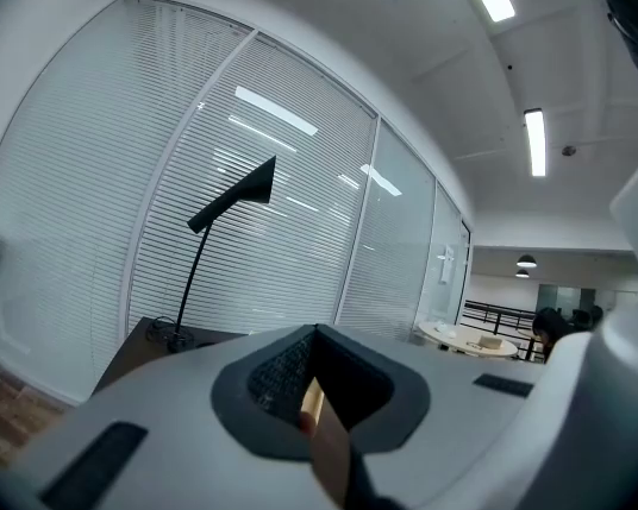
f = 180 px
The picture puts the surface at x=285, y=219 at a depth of 84.9 cm.
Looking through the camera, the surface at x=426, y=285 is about 176.2 cm away.
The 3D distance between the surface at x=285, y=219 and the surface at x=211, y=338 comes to 60.0 cm.
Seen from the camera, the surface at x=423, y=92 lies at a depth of 162.3 cm.
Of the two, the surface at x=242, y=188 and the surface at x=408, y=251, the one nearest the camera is the surface at x=242, y=188.
